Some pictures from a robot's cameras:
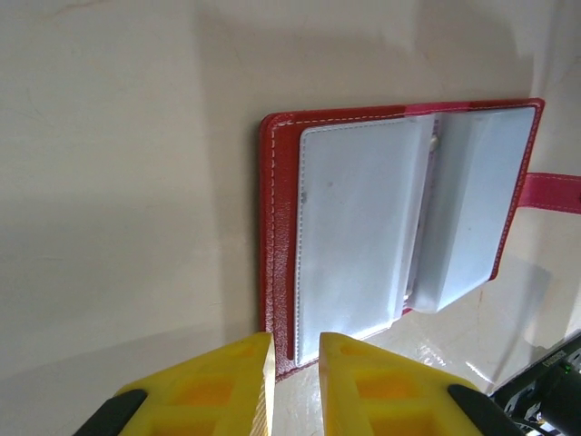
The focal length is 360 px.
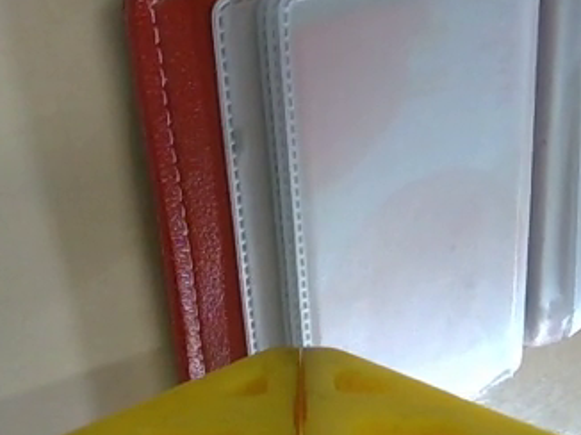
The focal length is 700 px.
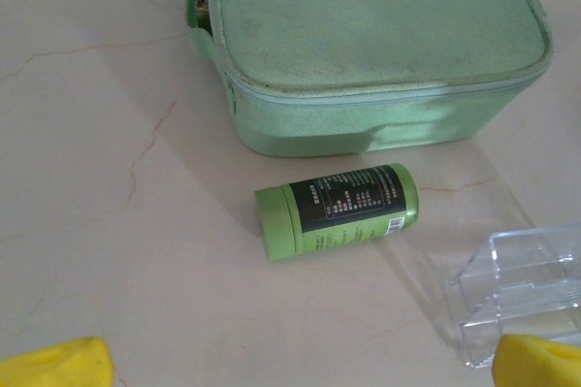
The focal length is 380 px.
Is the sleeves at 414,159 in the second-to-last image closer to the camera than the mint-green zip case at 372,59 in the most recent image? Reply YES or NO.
YES
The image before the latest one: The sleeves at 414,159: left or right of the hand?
Right
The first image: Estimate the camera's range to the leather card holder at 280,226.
Around 0.112 meters
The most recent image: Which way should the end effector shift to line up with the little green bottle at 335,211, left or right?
Right
